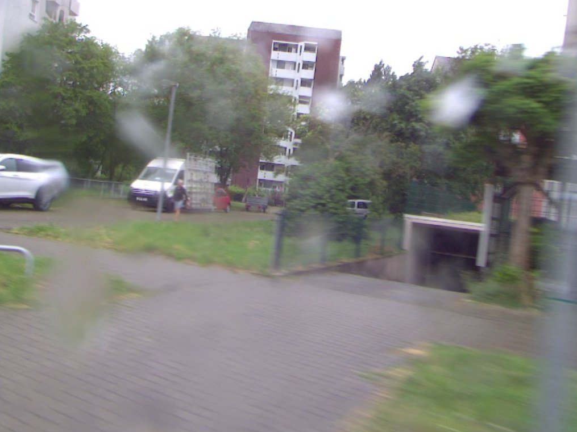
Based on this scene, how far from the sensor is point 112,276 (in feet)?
23.7

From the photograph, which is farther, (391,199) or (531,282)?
(391,199)

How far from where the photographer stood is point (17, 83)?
35.2 m

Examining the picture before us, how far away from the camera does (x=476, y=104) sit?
9.27 meters

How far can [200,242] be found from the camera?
1312cm

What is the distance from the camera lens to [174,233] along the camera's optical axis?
15.1 m

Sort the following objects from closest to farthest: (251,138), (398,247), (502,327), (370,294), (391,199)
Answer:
1. (502,327)
2. (370,294)
3. (398,247)
4. (251,138)
5. (391,199)

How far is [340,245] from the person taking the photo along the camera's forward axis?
54.0 ft

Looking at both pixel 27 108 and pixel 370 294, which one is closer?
pixel 370 294

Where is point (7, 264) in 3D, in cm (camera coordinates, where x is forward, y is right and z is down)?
(724, -367, 61)

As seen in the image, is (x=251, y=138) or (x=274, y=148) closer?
(x=251, y=138)

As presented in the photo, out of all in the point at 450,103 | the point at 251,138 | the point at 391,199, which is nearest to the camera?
the point at 450,103

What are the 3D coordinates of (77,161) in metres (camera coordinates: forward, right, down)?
(38.32, -14.59, -3.62)

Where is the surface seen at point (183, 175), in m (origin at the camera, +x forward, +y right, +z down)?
(27.42, -5.20, -1.94)

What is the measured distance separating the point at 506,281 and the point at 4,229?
11.1m

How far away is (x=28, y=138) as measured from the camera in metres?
34.9

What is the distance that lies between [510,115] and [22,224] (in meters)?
12.1

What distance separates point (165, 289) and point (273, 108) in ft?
123

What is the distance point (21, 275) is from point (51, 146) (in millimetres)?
32517

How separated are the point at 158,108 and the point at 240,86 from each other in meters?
5.22

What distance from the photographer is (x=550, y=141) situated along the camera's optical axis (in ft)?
35.9

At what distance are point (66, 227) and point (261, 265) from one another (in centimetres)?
631

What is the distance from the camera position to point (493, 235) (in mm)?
13046
